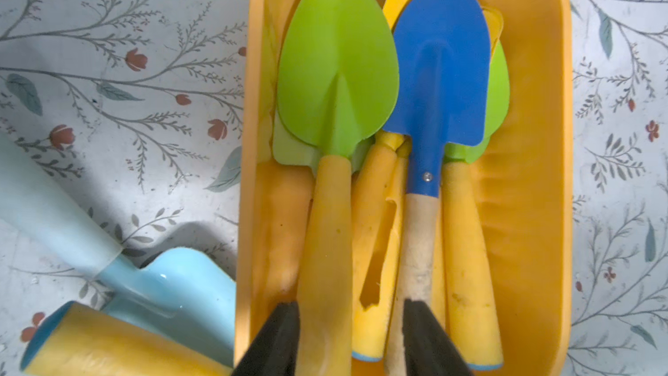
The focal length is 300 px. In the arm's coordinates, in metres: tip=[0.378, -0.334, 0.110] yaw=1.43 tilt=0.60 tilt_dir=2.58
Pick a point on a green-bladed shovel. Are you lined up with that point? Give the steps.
Green-bladed shovel: pixel (338, 67)
Going straight down, the gripper lands at: (331, 291)
Error right in the picture: about 0.013 m
Error up in the picture: about 0.097 m
Picture right, in the arm's axes = (cos(yaw), sin(yaw)) = (cos(1.43), sin(1.43)) = (0.140, 0.990)
Picture up, in the arm's axes = (-sin(yaw), cos(yaw)) = (-0.990, 0.140)
Move = error right * picture right + error up * picture up = 0.013 * (0.140, 0.990) + 0.097 * (-0.990, 0.140) = (-0.094, 0.026) m
New position = tip + move = (0.378, -0.334) + (-0.094, 0.026) = (0.284, -0.308) m
Distance to move = sqrt((-0.094)^2 + 0.026^2) = 0.098 m
Lined up (within 0.02 m)? 0.098 >= 0.02, so no
